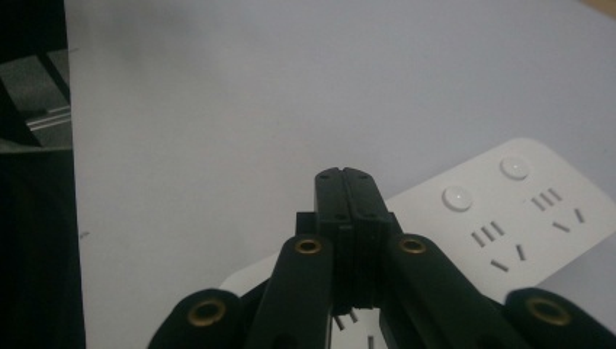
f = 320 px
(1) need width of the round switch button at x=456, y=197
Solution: The round switch button at x=456, y=197: about 1.5cm.
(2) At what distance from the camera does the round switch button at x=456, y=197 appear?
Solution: That's 16.1cm.
